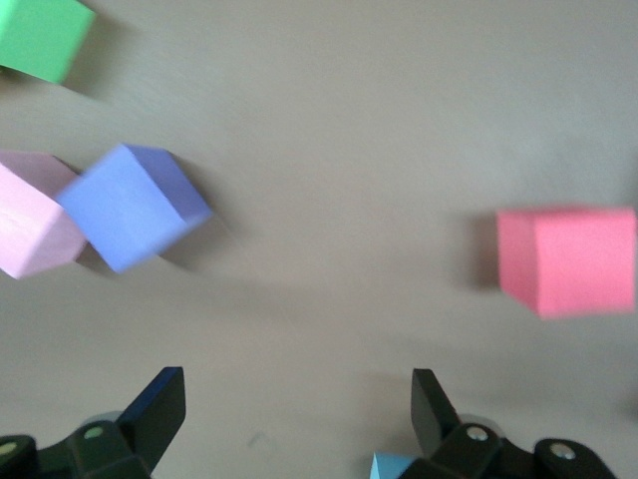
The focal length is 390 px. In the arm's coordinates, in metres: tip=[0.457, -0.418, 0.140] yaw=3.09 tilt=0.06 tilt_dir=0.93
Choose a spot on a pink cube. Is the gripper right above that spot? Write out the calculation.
Pink cube: at (565, 258)
Going straight down, the gripper lands at: (316, 295)
Error right in the image ≈ 0.158 m
Error up in the image ≈ 0.039 m
Image right, in the arm's axes = (cos(yaw), sin(yaw)) = (cos(3.09), sin(3.09)) = (-0.999, 0.052)
Image up, in the arm's axes = (-sin(yaw), cos(yaw)) = (-0.052, -0.999)
Move = error right × image right + error up × image up = 0.158 × (-0.999, 0.052) + 0.039 × (-0.052, -0.999) = (-0.160, -0.031) m
New position = tip + move = (0.457, -0.418) + (-0.160, -0.031) = (0.297, -0.449) m
Length of the move = √((-0.160)² + (-0.031)²) = 0.163 m
Lined up (within 0.02 m)? 0.163 ≥ 0.02, so no
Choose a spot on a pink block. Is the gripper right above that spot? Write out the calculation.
Pink block: at (41, 239)
Going straight down, the gripper lands at: (316, 295)
Error right in the image ≈ -0.180 m
Error up in the image ≈ 0.054 m
Image right, in the arm's axes = (cos(yaw), sin(yaw)) = (cos(3.09), sin(3.09)) = (-0.999, 0.052)
Image up, in the arm's axes = (-sin(yaw), cos(yaw)) = (-0.052, -0.999)
Move = error right × image right + error up × image up = -0.180 × (-0.999, 0.052) + 0.054 × (-0.052, -0.999) = (0.177, -0.063) m
New position = tip + move = (0.457, -0.418) + (0.177, -0.063) = (0.634, -0.481) m
Length of the move = √(0.177² + (-0.063)²) = 0.188 m
Lined up (within 0.02 m)? 0.188 ≥ 0.02, so no
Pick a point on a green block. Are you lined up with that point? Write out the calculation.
Green block: at (43, 32)
Going straight down, the gripper lands at: (316, 295)
Error right in the image ≈ -0.179 m
Error up in the image ≈ 0.192 m
Image right, in the arm's axes = (cos(yaw), sin(yaw)) = (cos(3.09), sin(3.09)) = (-0.999, 0.052)
Image up, in the arm's axes = (-sin(yaw), cos(yaw)) = (-0.052, -0.999)
Move = error right × image right + error up × image up = -0.179 × (-0.999, 0.052) + 0.192 × (-0.052, -0.999) = (0.169, -0.201) m
New position = tip + move = (0.457, -0.418) + (0.169, -0.201) = (0.626, -0.619) m
Length of the move = √(0.169² + (-0.201)²) = 0.263 m
Lined up (within 0.02 m)? 0.263 ≥ 0.02, so no
